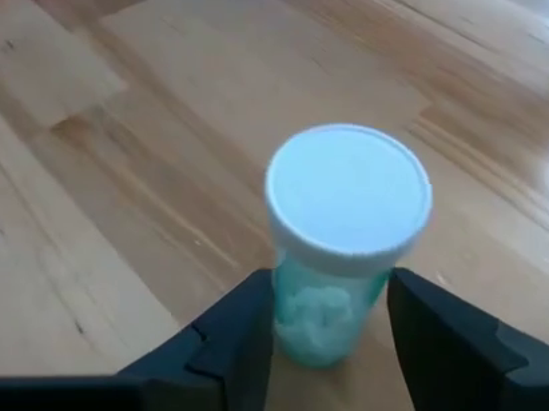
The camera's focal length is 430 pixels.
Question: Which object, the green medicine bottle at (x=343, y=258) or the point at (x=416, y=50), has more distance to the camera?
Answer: the point at (x=416, y=50)

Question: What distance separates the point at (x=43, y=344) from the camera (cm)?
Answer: about 11.6 cm

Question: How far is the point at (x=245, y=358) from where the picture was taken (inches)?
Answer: about 2.8 in

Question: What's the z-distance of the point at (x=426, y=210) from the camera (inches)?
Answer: about 2.9 in

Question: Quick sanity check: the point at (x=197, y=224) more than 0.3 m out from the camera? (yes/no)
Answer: no

